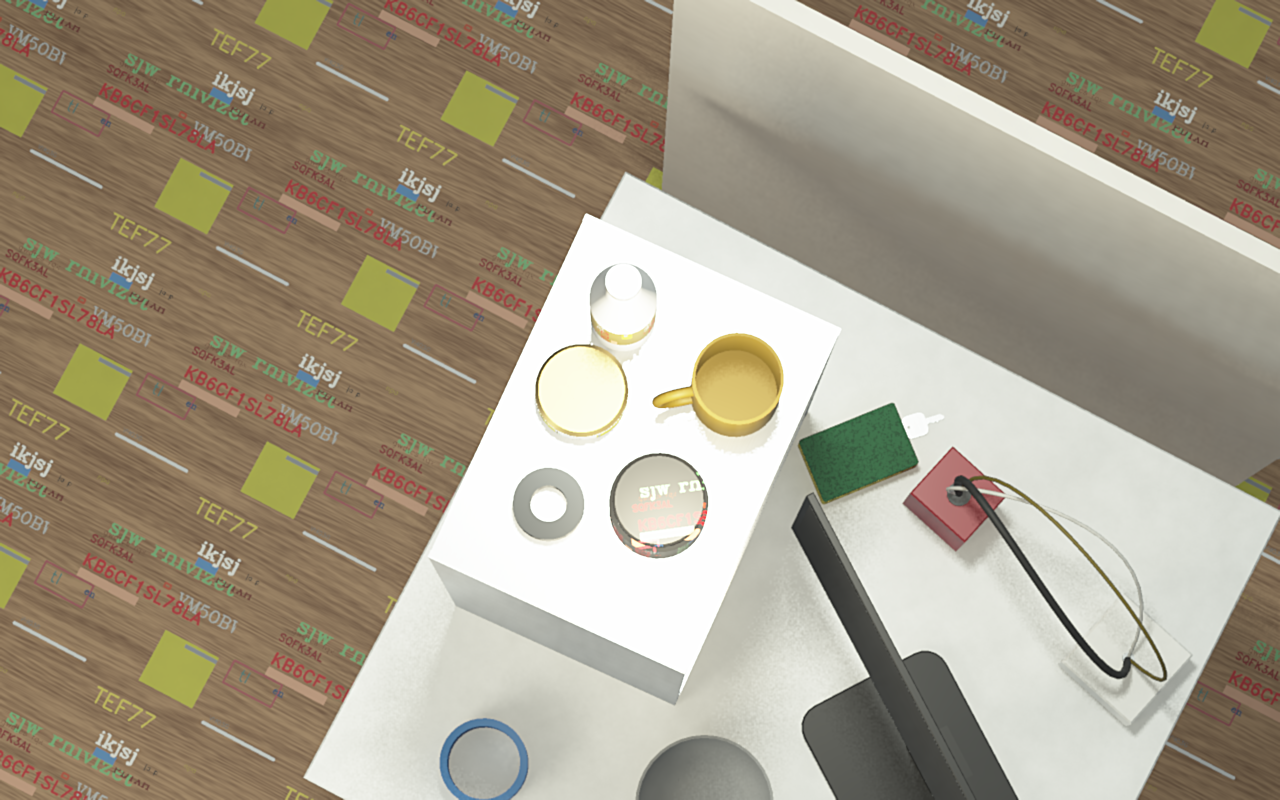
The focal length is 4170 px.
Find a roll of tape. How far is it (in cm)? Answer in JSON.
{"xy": [532, 488], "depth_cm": 374.6}
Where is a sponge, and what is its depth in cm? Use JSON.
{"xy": [858, 453], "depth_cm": 438.7}
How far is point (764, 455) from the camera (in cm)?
377.0
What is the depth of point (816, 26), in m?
3.96
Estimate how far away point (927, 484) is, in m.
4.30
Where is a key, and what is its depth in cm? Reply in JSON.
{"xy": [919, 424], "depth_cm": 442.6}
